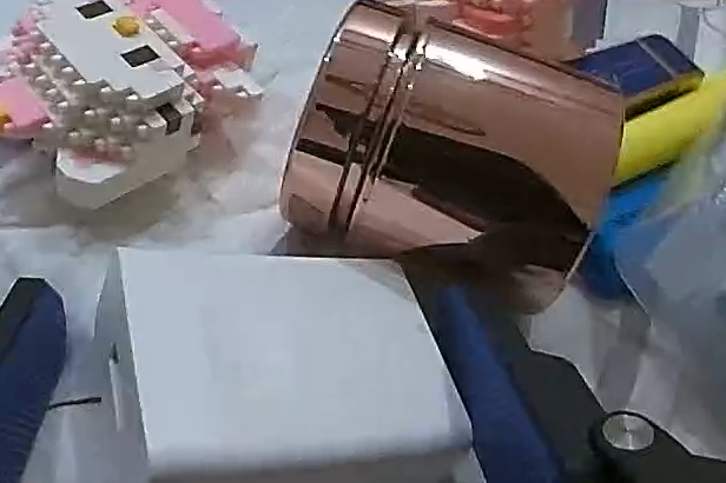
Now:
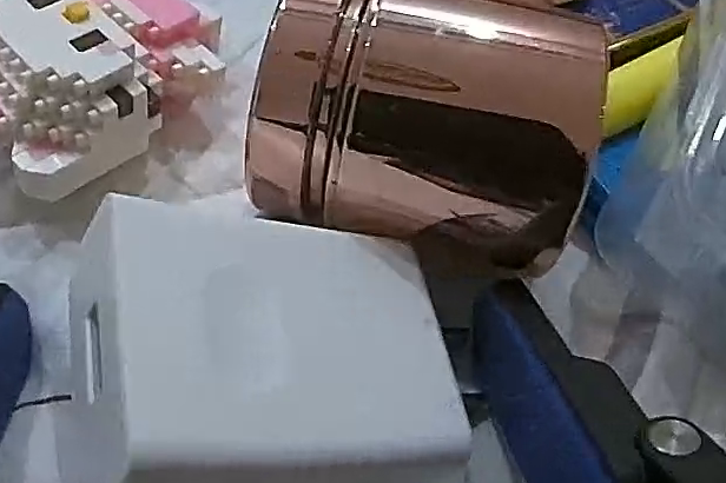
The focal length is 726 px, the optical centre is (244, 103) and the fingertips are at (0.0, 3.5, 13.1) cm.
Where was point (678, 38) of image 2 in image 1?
[672, 104]
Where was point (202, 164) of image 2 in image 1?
[230, 183]
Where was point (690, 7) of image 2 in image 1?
[680, 74]
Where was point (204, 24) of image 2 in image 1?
[242, 48]
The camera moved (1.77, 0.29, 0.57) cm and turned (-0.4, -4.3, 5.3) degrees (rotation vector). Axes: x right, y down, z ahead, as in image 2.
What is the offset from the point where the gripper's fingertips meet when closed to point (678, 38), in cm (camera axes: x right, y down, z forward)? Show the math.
Same point in image 1: (672, 104)
Lens distortion: large, but it mostly cancels out here
With the camera's turn undone = (672, 104) rotated by (0.4, 4.3, -5.3) degrees = (747, 55)
Shift in x = 747 - 678 = 69 px
Pixels from centre = 747 - 244 = 503 px
Depth = (focal length * move right - pixels from centre * move ahead) / shift = (726 * 1.77 - 503 * 0.57) / 69 = (1285.02 - 286.71) / 69 = 998.31 / 69 = 14.5 cm
Right of the camera ~ 10.0 cm
Down from the camera ~ -1.5 cm
From the fingertips = (right, down, depth) - fingertips = (10.0, -1.5, 14.5) - (0.0, 3.5, 13.1) = (10.0, -5.0, 1.4) cm
Between the fingers? no
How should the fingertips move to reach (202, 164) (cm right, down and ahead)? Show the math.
Same point in image 1: (230, 183)
Lens distortion: small
With the camera's turn undone = (230, 183) rotated by (0.4, 4.3, -5.3) degrees = (292, 176)
Shift in x = 292 - 202 = 90 px
Pixels from centre = 292 - 244 = 48 px
Depth = (focal length * move right - pixels from centre * move ahead) / shift = (726 * 1.77 - 48 * 0.57) / 90 = (1285.02 - 27.36) / 90 = 1257.66 / 90 = 14.0 cm
Right of the camera = (x - centre x) * depth / focal length = (202 - 244) * 14.0 / 726 = -0.8 cm
Down from the camera = (y - centre y) * depth / focal length = (164 - 103) * 14.0 / 726 = 1.2 cm
From the fingertips = (right, down, depth) - fingertips = (-0.8, 1.2, 14.0) - (0.0, 3.5, 13.1) = (-0.8, -2.3, 0.9) cm
Between the fingers? no
